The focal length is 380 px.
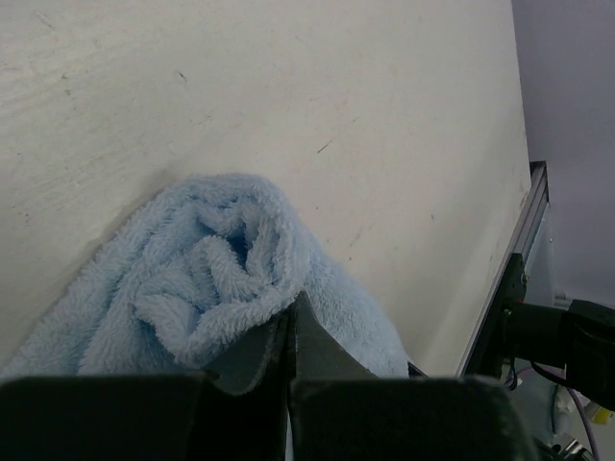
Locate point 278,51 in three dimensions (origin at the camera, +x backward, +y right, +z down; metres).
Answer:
(-0.171, -0.016, -0.084)

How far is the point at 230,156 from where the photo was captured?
0.155 meters

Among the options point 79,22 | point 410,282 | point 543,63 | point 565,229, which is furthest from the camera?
point 565,229

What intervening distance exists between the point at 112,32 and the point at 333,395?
0.135 m

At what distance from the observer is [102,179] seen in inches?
4.69

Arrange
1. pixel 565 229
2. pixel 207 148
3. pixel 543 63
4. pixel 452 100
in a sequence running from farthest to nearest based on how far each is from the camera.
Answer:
pixel 565 229, pixel 543 63, pixel 452 100, pixel 207 148

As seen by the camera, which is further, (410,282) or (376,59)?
(410,282)

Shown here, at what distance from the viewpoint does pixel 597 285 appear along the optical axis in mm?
668

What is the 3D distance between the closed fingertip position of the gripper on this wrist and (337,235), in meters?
0.071

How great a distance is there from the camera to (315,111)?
0.629 ft

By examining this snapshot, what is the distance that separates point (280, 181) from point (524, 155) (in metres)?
0.465

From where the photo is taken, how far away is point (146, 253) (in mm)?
123

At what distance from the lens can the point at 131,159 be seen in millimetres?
126

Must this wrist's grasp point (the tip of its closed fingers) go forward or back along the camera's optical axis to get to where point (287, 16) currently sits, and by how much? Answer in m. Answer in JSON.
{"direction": "forward", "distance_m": 0.026}

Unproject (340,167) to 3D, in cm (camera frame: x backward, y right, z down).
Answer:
(-21.0, 1.5, -3.7)

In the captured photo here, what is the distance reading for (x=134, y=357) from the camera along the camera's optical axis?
11.2cm

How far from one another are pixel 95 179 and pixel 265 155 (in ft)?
0.237

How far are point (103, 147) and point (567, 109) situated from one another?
0.603 metres

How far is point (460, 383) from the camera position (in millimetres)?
33

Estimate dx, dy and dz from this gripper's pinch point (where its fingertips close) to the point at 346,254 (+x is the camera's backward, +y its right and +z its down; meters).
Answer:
(-0.070, 0.027, -0.013)

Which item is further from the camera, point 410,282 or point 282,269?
point 410,282

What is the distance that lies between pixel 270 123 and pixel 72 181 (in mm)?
86

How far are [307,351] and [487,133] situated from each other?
14.99 inches

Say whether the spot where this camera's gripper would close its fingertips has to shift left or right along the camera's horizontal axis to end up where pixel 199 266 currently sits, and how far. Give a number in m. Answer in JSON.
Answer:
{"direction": "left", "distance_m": 0.030}

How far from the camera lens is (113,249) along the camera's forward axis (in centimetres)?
11.9

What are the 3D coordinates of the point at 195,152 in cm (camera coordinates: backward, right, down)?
(-14.3, -4.5, -3.1)

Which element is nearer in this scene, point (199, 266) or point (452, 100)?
point (199, 266)
